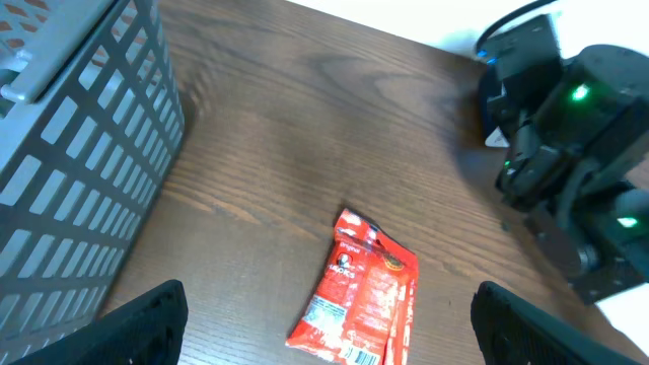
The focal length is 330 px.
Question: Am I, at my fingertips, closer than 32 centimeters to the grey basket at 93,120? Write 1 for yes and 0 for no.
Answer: 1

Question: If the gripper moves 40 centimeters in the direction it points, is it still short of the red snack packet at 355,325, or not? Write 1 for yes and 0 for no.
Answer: 0

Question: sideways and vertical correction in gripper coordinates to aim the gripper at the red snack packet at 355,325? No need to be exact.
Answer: You'd move 0.03 meters right and 0.23 meters down.

